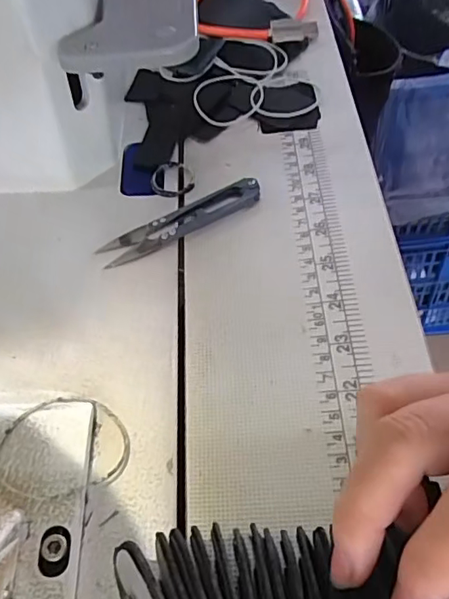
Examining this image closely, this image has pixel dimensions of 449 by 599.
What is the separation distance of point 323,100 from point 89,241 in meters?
0.187

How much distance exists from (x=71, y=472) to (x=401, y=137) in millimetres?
623

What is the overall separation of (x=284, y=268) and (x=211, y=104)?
0.492 feet

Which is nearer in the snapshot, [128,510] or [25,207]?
[128,510]

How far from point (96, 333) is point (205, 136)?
0.547 feet

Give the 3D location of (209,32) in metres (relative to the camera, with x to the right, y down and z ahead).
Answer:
(-0.012, -0.206, 0.406)

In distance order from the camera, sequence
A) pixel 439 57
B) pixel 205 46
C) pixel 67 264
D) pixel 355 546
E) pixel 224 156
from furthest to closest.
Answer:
1. pixel 439 57
2. pixel 205 46
3. pixel 224 156
4. pixel 67 264
5. pixel 355 546

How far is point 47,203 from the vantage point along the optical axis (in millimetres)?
325

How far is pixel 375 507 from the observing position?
14.6cm

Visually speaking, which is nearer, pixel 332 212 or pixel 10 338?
pixel 10 338

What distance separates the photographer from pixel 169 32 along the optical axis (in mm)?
258

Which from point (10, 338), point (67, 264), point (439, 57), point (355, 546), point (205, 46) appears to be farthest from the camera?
point (439, 57)

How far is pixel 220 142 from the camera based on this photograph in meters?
0.351

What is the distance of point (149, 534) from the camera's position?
20.9cm

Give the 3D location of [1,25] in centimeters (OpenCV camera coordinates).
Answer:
(-10.6, -13.0, 24.5)

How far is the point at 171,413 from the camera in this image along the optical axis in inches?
9.52

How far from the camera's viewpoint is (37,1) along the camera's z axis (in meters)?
0.247

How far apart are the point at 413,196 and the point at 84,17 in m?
0.582

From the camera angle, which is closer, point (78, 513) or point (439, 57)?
point (78, 513)

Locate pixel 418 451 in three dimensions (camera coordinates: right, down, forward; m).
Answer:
(0.054, 0.042, 0.144)

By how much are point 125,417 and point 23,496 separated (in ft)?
0.180

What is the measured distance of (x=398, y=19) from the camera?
2.126 ft

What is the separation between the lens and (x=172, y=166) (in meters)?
0.340
